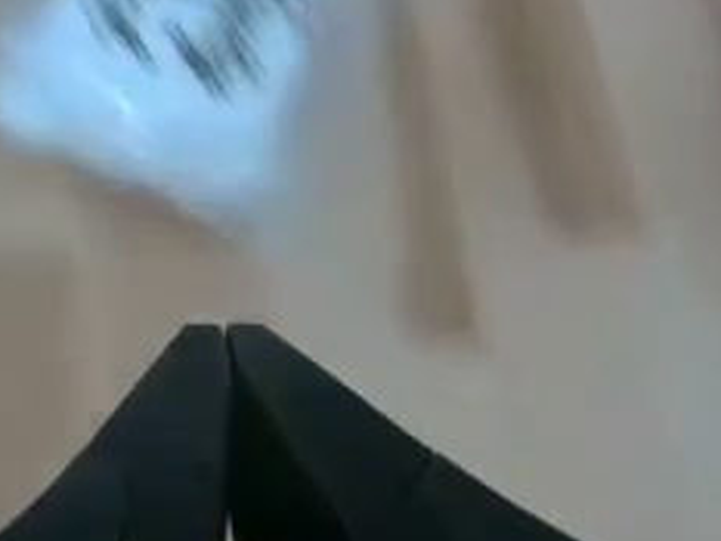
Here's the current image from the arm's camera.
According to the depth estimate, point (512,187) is 255 mm from the camera.
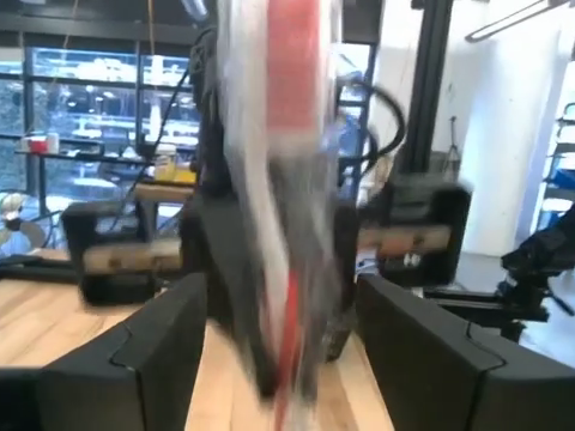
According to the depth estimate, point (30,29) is 4018 mm from the camera.
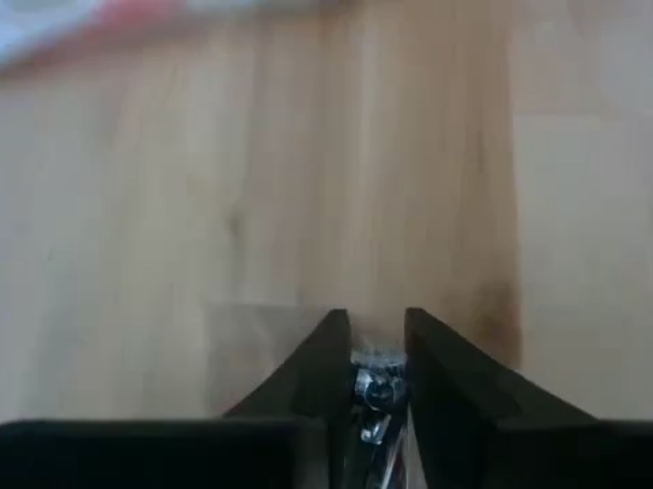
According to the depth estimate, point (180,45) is 147 mm from the camera.
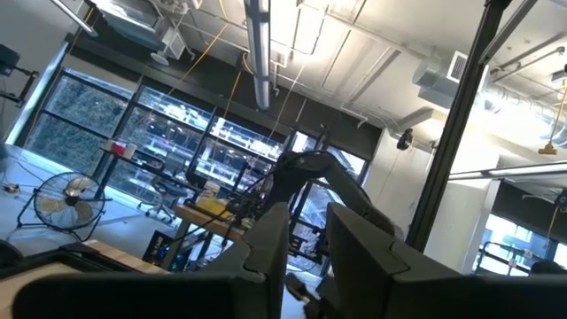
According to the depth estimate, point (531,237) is 4147 mm from the camera.
